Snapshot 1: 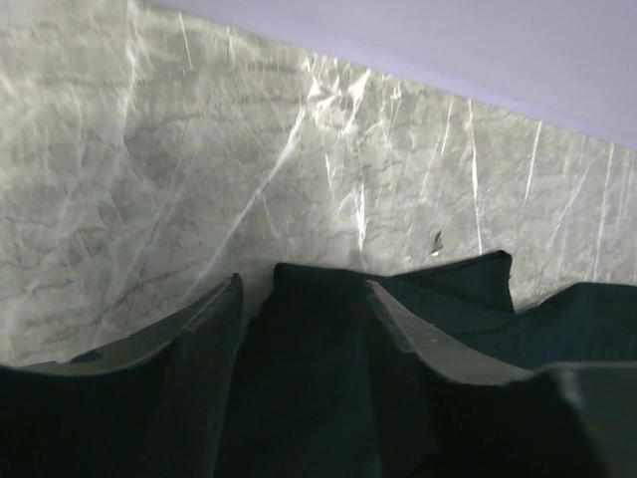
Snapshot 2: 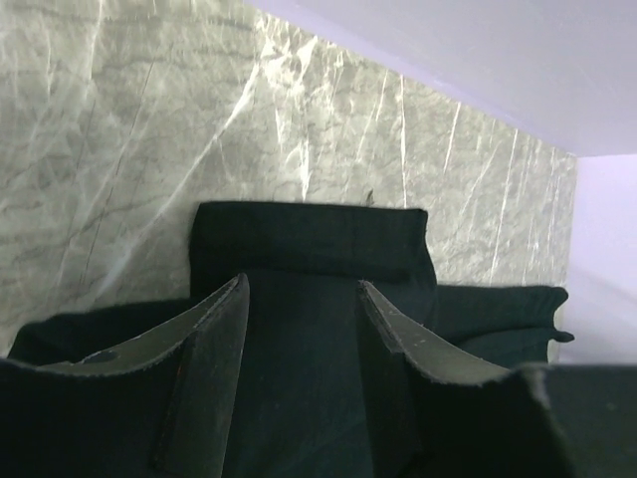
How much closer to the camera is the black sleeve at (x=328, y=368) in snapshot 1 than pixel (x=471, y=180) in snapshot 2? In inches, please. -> 7.7 inches
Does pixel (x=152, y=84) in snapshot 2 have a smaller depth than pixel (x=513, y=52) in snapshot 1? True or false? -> True
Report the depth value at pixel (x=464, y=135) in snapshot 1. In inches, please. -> 9.4 inches
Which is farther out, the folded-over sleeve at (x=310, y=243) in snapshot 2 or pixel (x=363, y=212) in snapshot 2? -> Pixel (x=363, y=212) in snapshot 2
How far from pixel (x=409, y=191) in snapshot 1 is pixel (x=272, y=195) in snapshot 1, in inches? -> 3.4 inches
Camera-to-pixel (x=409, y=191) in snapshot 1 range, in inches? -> 8.4 inches
